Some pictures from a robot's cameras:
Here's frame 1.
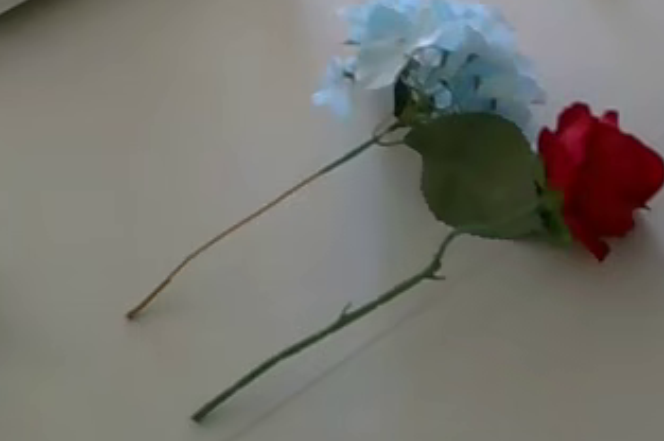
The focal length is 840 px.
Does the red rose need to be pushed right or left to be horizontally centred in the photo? Left.
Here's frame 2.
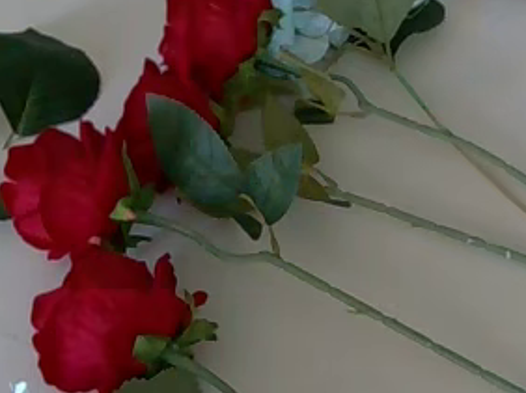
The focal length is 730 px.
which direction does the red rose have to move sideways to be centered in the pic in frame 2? Right.
